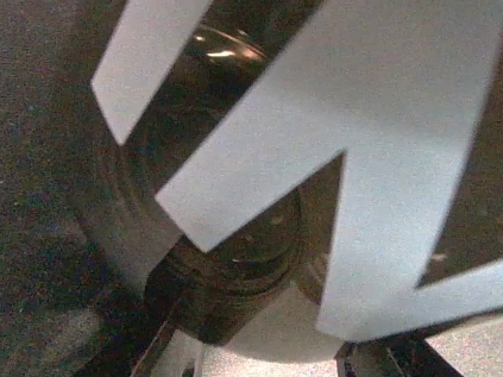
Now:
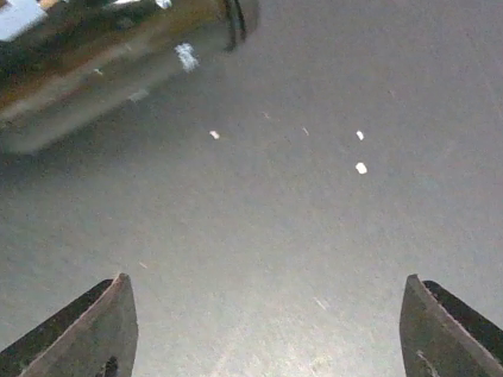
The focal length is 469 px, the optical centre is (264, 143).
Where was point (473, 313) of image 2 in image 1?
on the gripper
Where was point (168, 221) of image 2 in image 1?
out of view
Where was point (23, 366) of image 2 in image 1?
on the gripper
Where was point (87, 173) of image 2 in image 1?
out of view
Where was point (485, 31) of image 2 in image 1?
out of view
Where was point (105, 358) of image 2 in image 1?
on the gripper
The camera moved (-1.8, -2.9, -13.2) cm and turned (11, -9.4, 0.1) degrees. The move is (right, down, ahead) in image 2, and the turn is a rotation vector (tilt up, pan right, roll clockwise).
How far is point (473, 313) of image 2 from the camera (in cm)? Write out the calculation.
Match in image 1: it moves with the camera, so can't triangulate
Depth ≈ 7.6 cm
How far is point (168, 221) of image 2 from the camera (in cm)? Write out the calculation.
Match in image 1: out of view, so can't triangulate
Depth ≈ 20.8 cm
